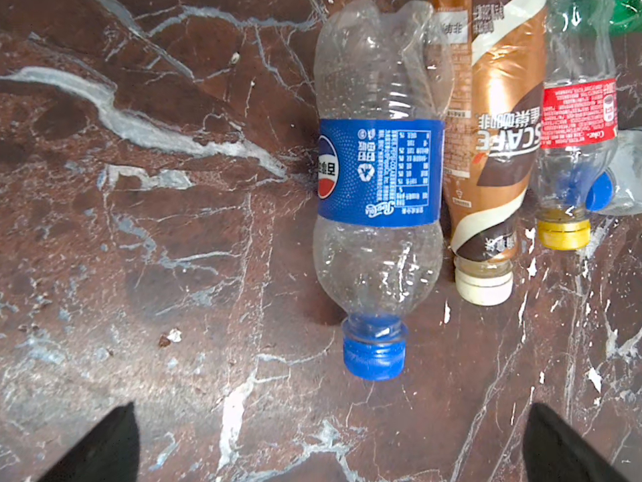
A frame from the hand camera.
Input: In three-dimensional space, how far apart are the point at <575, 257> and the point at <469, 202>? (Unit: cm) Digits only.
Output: 16.4
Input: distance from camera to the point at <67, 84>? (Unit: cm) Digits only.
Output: 17.0
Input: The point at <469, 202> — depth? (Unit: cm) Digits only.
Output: 24.0
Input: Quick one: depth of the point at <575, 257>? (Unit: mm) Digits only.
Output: 351
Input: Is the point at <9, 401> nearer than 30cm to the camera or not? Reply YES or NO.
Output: YES
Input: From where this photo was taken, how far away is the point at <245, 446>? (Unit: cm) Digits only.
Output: 24.0
